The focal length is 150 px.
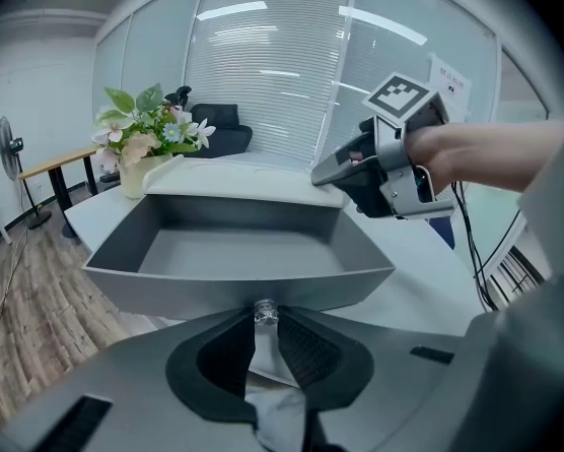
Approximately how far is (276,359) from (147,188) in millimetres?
199

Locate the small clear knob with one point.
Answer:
(264, 311)

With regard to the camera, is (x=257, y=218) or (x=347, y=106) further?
(x=347, y=106)

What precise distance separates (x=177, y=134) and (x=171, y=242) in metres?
0.20

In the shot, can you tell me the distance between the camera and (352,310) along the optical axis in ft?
0.46

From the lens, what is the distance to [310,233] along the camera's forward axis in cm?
22.7

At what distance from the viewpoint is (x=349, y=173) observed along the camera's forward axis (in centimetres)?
18.7

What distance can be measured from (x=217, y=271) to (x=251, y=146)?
1.03m

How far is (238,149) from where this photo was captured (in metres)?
0.87

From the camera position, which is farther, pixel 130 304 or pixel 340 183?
pixel 340 183

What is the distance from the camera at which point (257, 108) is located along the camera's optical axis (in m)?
0.84

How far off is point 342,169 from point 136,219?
0.23m

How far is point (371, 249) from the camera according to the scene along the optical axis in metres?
0.15

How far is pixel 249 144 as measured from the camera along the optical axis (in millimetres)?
967

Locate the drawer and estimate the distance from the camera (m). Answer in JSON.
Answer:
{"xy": [236, 250], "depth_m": 0.167}

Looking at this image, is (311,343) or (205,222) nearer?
(311,343)

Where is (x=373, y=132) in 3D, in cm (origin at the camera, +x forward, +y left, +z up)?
(14.9, -10.6, 10.6)

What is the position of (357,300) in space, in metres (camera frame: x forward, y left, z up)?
(0.142, -0.080, -0.075)

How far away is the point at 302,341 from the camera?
0.07 meters
